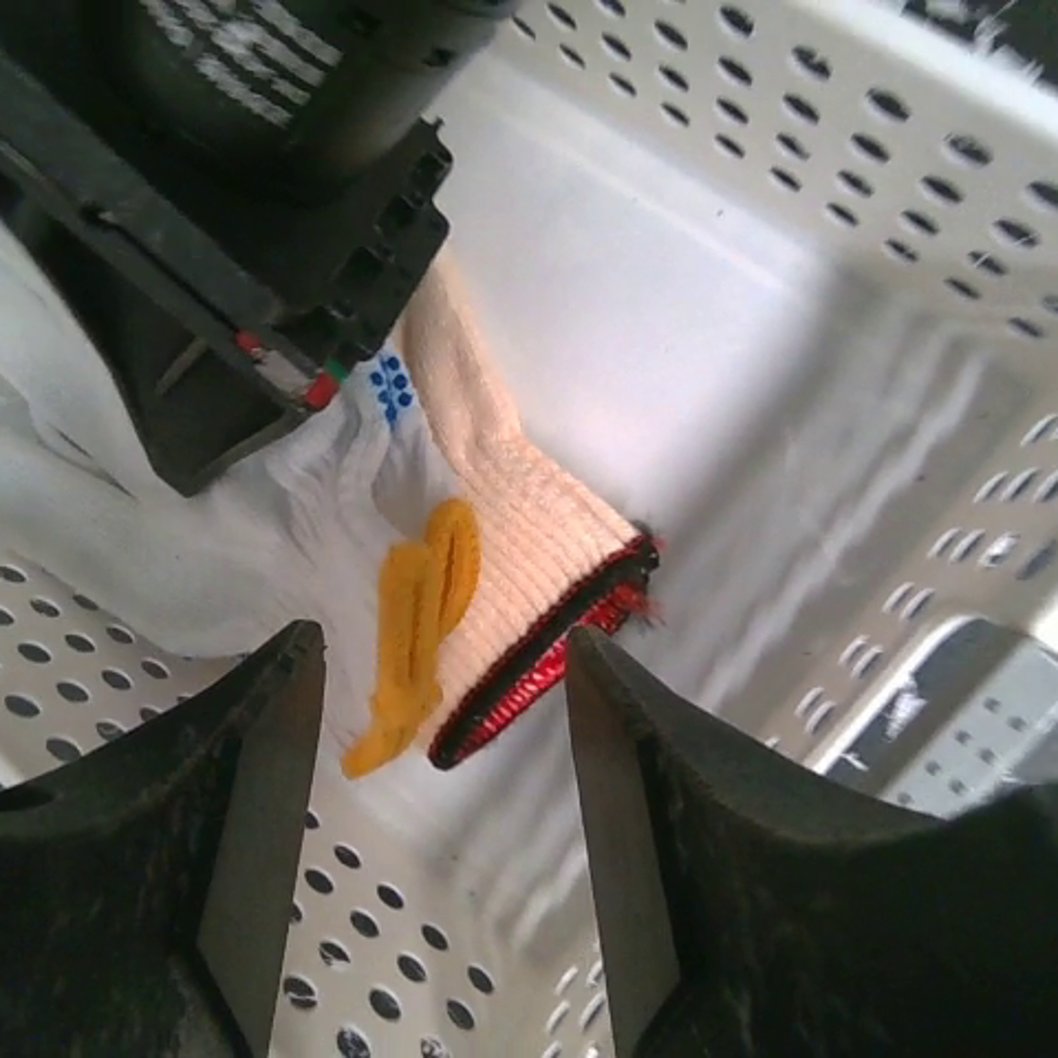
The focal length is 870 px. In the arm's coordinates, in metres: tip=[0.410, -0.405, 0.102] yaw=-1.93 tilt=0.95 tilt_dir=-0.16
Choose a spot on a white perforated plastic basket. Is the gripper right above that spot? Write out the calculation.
White perforated plastic basket: at (825, 292)
Where the gripper would land: (518, 627)
Gap right in the picture ≈ 0.072 m
Gap up in the picture ≈ 0.081 m
Picture right, in the arm's axes = (cos(yaw), sin(yaw)) = (cos(-1.93), sin(-1.93)) = (-0.352, -0.936)
Picture up, in the arm's axes = (-sin(yaw), cos(yaw)) = (0.936, -0.352)
Move = gap right × picture right + gap up × picture up = 0.072 × (-0.352, -0.936) + 0.081 × (0.936, -0.352) = (0.050, -0.096) m
New position = tip + move = (0.410, -0.405) + (0.050, -0.096) = (0.460, -0.501) m
Length of the move = √(0.050² + (-0.096)²) = 0.108 m
Lined up (within 0.02 m)? 0.108 ≥ 0.02, so no
